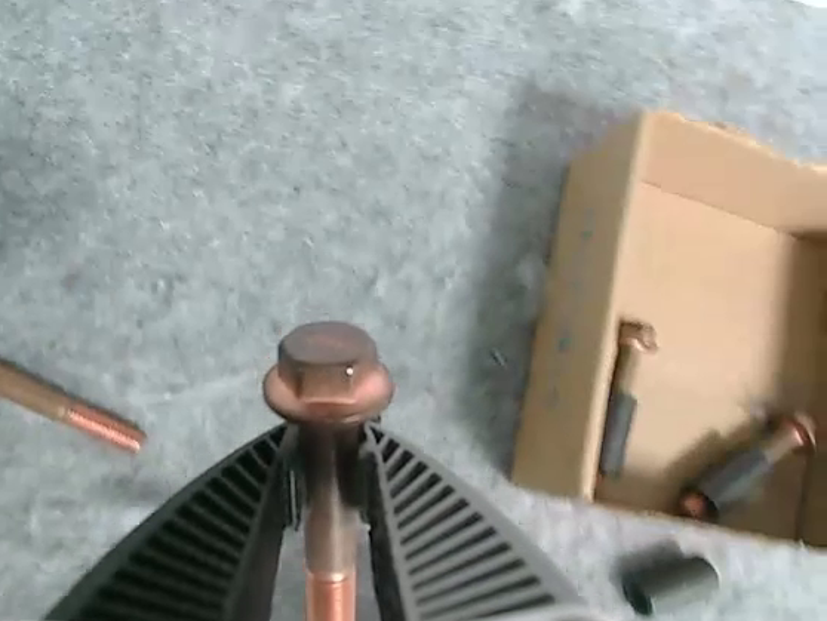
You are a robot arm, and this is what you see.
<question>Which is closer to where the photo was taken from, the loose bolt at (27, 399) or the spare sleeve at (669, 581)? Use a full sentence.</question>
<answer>Between the loose bolt at (27, 399) and the spare sleeve at (669, 581), the lens is nearest to the loose bolt.</answer>
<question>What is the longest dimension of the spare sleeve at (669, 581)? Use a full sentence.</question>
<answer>Taking its longest dimension, the spare sleeve at (669, 581) measures about 3.7 centimeters.</answer>
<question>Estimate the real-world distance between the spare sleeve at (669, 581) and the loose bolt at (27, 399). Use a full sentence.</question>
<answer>Measured point to point, the spare sleeve at (669, 581) and the loose bolt at (27, 399) are 25.6 centimeters apart.</answer>
